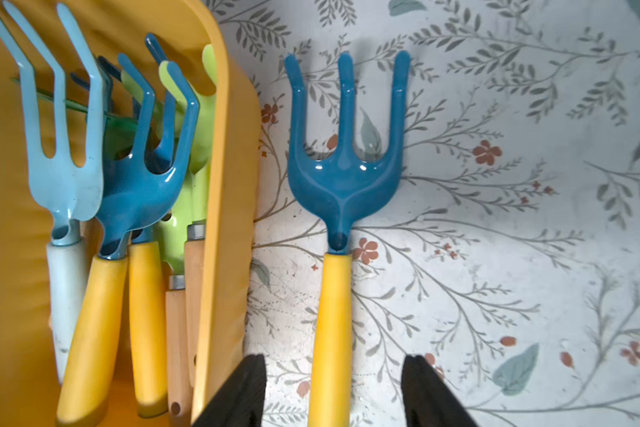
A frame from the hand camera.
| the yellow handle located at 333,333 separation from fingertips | 0.078m |
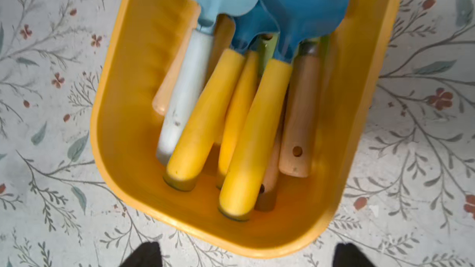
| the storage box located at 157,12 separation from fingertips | 0.181m |
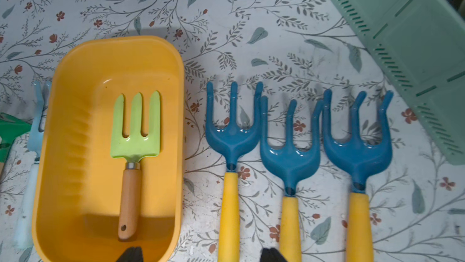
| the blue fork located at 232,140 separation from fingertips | 0.189m |
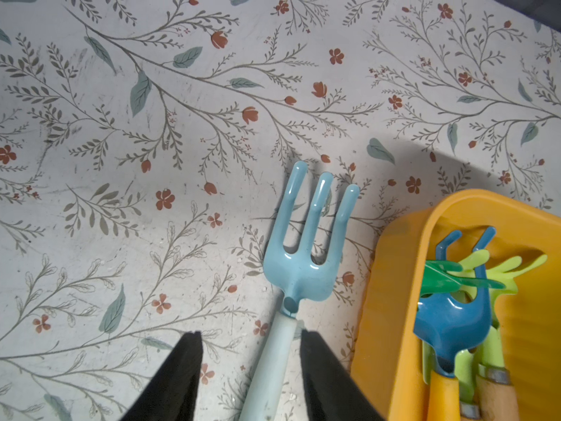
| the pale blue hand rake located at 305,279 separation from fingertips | 0.112m |
